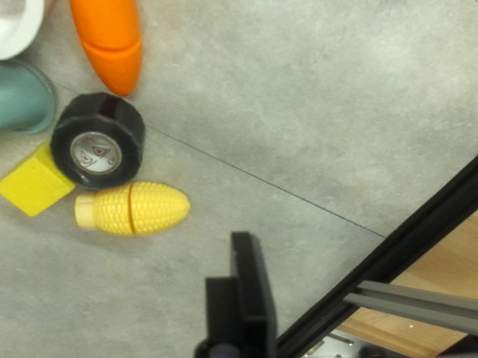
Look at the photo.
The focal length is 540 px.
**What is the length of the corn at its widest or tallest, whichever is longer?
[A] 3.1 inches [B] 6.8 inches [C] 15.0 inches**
[A] 3.1 inches

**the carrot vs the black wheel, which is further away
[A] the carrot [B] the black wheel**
[B] the black wheel

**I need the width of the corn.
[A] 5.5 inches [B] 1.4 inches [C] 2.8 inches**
[B] 1.4 inches

